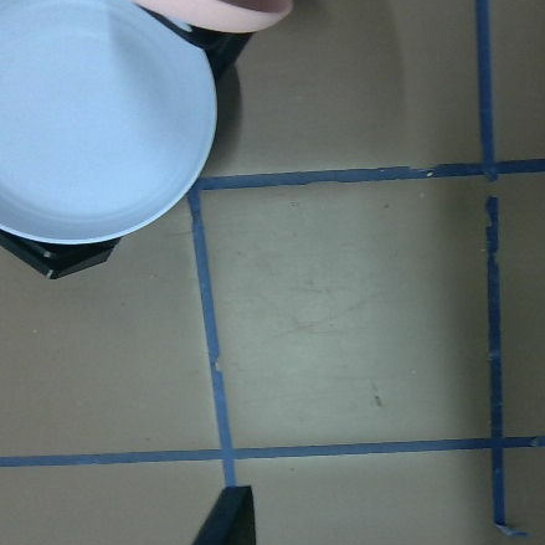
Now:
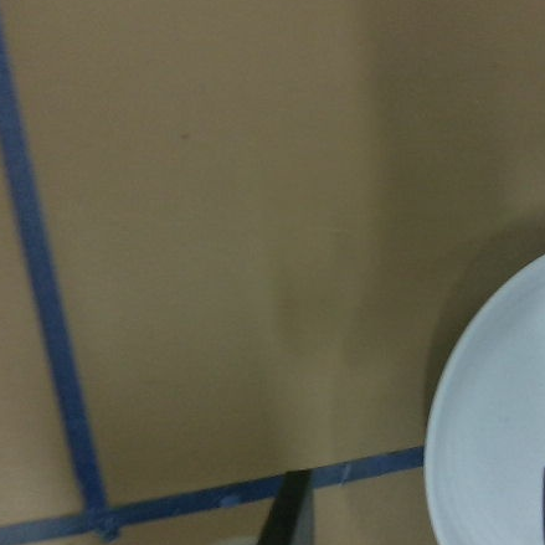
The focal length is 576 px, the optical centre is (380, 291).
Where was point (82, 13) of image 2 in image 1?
out of view
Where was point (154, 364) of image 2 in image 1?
[531, 85]
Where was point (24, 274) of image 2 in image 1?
[475, 28]
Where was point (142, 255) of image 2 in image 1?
[534, 21]
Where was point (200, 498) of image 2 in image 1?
[543, 166]
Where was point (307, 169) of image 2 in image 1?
out of view
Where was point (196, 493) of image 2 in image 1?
[542, 163]
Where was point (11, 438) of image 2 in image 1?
[456, 119]
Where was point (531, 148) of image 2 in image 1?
out of view
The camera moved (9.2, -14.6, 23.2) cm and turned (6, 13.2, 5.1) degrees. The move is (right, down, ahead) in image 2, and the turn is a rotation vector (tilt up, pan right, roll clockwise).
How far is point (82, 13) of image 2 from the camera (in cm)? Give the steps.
Same point in image 1: out of view, so can't triangulate
Depth by eye ≈ 21.8 cm
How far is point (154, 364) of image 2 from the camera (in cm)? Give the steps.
Same point in image 1: (531, 85)
Lens distortion: small
With the camera's turn undone = (531, 85) rotated by (-6, -13.2, -5.1) degrees = (378, 150)
Parallax in x = 378 - 154 = 224 px
Pixels from centre = 378 - 380 = -2 px
Depth = (focal length × move right - pixels from centre × move ahead) / parallax = (576 × 9.2 - (-2) × 23.2) / 224 = (5299.2 - (-46.4)) / 224 = 5345.6 / 224 = 23.9 cm
